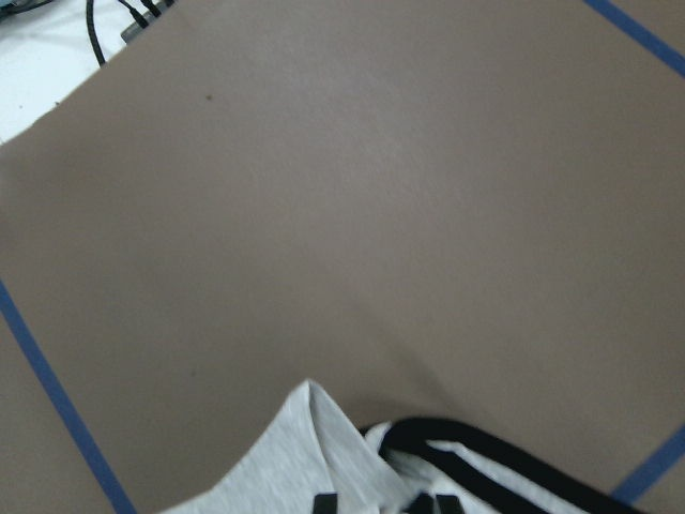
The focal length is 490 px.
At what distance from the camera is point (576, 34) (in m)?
0.297

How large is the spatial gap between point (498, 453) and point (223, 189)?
0.711 ft

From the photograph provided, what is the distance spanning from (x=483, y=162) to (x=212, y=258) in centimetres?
17.0

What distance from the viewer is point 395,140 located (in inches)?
11.78

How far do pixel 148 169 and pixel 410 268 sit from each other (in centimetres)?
18.3

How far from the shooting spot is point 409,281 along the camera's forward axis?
273 millimetres

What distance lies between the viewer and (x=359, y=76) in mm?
315

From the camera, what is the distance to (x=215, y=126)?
32.3cm

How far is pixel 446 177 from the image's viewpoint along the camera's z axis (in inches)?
11.33

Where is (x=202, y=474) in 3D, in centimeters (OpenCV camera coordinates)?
(-7.7, 11.9, 26.9)

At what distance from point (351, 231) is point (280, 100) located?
0.340 ft

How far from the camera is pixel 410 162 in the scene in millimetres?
294

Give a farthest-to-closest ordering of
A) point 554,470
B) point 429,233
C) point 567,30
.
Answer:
point 567,30 → point 429,233 → point 554,470

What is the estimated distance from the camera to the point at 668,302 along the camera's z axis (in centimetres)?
25.1

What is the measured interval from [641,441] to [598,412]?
0.022 metres

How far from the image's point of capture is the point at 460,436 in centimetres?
25.1

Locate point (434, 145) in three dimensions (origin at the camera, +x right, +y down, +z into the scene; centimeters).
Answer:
(5.4, -6.6, 29.4)

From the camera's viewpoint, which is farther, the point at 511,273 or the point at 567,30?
the point at 567,30

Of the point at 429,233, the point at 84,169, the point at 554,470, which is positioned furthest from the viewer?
the point at 84,169

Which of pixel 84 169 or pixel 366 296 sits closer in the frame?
pixel 366 296

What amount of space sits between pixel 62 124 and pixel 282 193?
171 mm

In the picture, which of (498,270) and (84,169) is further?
(84,169)

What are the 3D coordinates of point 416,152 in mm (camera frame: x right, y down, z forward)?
(43, -61, 295)
